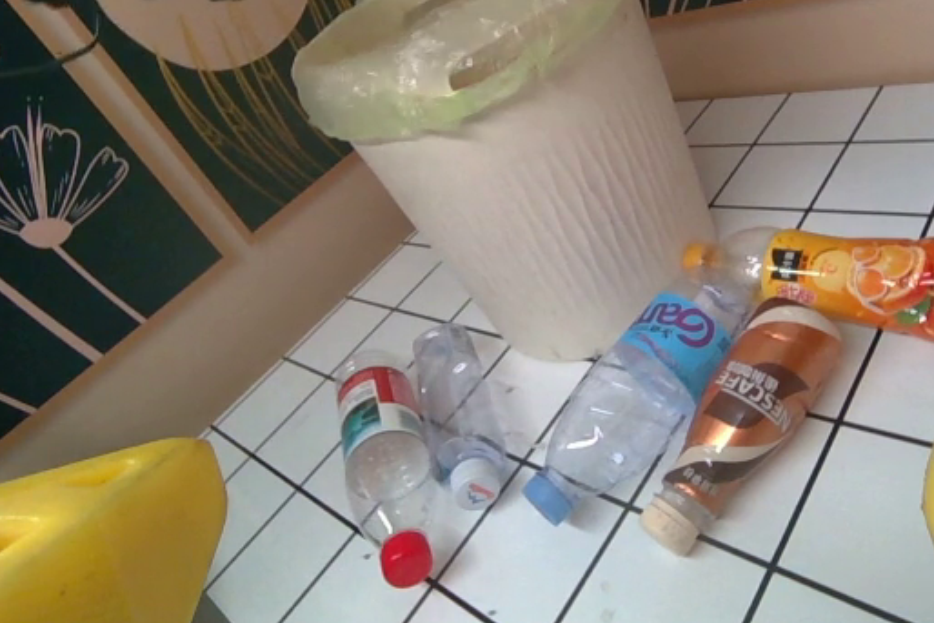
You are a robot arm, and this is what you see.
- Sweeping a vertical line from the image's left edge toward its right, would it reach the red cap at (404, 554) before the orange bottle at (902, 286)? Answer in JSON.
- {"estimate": "yes"}
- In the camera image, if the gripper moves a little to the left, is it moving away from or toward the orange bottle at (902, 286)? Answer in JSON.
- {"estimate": "away from"}
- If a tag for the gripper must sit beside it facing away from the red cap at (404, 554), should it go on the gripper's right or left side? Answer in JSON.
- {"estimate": "right"}
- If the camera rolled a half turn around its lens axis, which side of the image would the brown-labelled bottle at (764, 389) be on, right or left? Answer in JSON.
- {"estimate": "left"}
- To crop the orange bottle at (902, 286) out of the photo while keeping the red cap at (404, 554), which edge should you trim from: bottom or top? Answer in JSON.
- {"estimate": "top"}
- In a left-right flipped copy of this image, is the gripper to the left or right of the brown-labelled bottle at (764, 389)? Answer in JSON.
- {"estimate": "right"}
